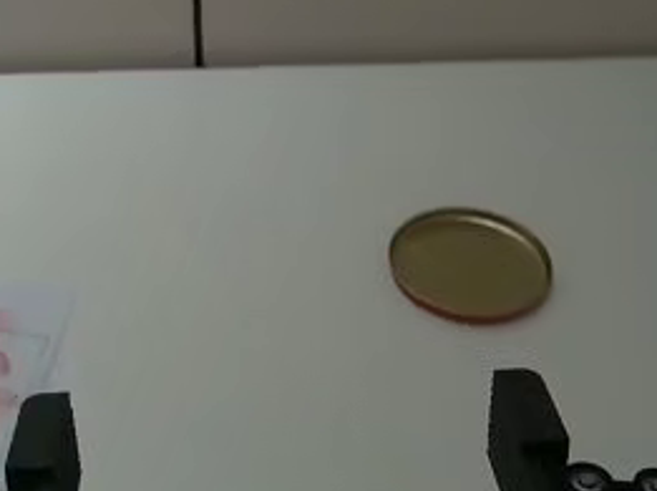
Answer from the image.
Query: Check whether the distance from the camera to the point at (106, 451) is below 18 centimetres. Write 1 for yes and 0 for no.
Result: 0
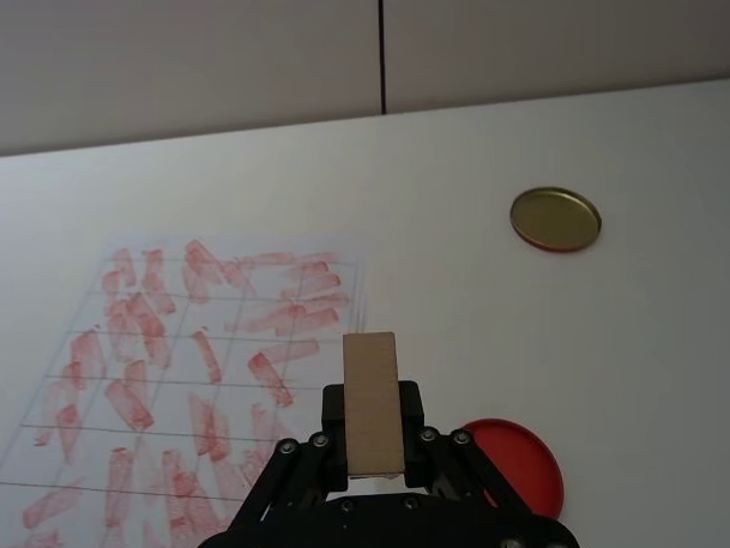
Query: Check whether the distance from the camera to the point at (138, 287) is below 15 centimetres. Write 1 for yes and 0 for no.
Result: 0
